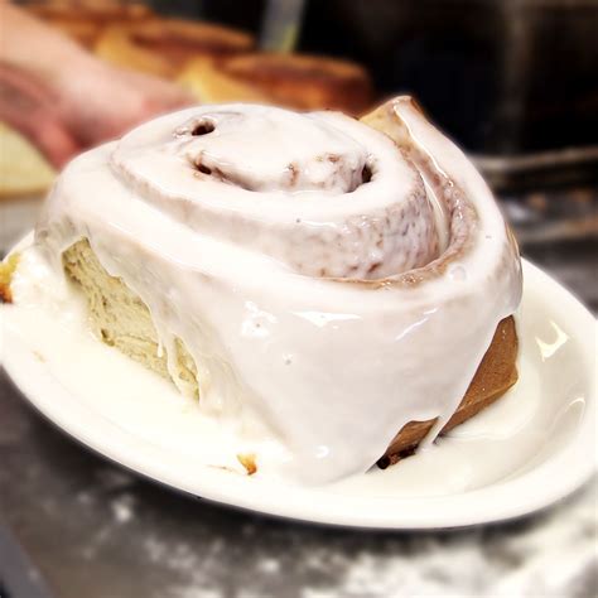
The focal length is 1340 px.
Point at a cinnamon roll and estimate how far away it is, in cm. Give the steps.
Pixel: (297, 271)
Edge pixels: (54, 192), (512, 343)
Apparent size = √((512 - 54)² + (343 - 192)²) = 482 px
Real size ≈ 14.5 cm
Depth = focal length · real size / apparent size = 1340 · 14.5 / 482 = 40.3 cm
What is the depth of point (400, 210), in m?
0.41
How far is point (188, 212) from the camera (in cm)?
40.3
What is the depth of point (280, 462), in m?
0.38
